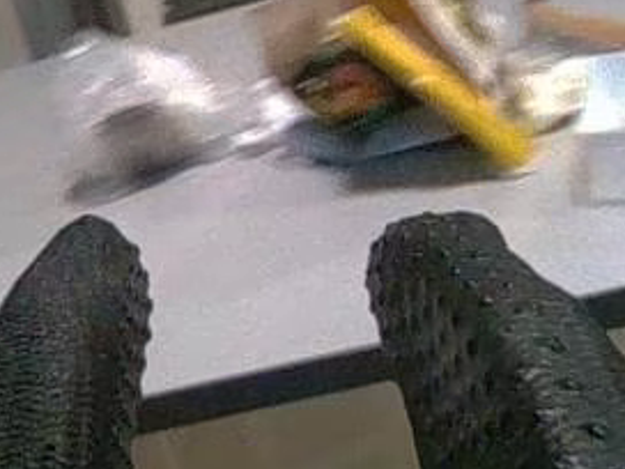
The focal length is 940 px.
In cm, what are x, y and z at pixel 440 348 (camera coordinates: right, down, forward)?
(1.1, 1.0, 8.5)

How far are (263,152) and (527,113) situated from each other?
0.14 m

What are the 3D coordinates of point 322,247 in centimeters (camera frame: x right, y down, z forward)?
(0.3, 0.5, 38.4)

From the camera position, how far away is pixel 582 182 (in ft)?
1.26

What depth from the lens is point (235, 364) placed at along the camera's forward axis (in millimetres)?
309

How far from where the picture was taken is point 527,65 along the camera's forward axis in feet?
1.55

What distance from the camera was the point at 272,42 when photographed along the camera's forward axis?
562 millimetres

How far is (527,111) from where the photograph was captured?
454 millimetres

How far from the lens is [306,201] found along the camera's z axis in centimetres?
43.6

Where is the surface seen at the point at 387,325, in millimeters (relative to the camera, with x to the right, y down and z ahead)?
(8, 10, 102)

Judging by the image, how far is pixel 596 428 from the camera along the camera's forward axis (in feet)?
0.22

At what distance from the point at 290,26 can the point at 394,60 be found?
7.04 inches

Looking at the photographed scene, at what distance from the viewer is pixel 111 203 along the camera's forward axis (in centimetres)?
48.9

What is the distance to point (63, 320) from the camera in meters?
0.07

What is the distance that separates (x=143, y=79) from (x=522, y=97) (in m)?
0.19
